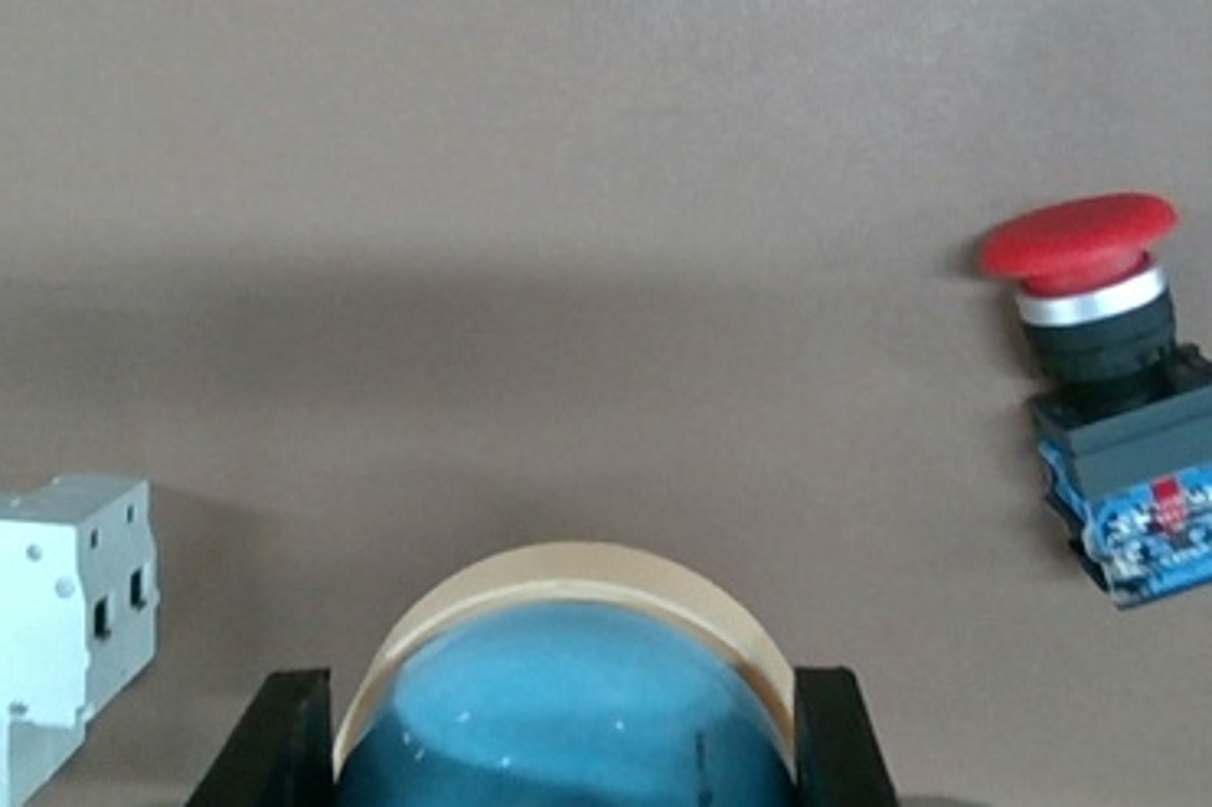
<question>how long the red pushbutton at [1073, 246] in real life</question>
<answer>about 3.7 centimetres</answer>
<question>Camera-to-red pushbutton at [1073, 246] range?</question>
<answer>about 24.1 centimetres</answer>
